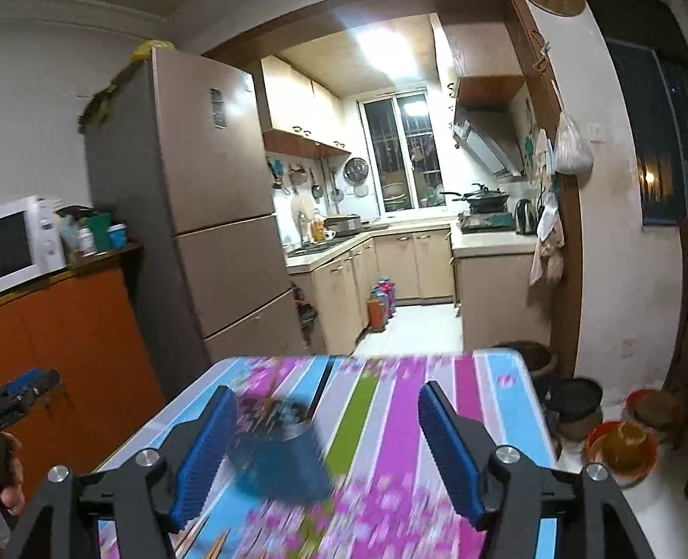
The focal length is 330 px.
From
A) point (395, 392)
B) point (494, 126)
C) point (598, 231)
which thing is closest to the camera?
point (395, 392)

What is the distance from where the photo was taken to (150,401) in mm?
999

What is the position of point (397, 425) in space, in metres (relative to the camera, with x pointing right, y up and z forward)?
(0.090, -0.237, 0.500)

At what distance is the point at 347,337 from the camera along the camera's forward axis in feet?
7.577

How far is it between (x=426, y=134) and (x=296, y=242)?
6.189 feet

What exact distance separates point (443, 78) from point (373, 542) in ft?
9.870

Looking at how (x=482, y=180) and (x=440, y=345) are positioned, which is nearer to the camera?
(x=440, y=345)

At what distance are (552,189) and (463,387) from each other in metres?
1.123

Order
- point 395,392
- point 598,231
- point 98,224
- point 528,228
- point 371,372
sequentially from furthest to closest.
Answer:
point 528,228 → point 598,231 → point 98,224 → point 371,372 → point 395,392

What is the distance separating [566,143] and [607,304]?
720mm

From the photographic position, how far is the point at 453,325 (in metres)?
2.633

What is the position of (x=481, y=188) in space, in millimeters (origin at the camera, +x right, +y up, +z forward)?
(1075, 726, 2371)

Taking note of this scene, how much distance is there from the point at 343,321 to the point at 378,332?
60.6 cm

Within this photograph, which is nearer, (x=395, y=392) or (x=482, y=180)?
(x=395, y=392)

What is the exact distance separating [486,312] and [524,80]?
4.187ft

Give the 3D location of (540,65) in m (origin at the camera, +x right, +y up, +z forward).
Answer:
(0.830, 0.921, 0.997)

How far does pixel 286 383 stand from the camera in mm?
698

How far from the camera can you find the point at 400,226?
10.425ft

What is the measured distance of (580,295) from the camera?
1.179 m

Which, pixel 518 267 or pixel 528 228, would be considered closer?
pixel 518 267

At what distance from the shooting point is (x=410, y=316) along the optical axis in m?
3.021

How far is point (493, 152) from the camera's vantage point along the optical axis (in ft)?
6.297

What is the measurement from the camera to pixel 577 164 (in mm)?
1016
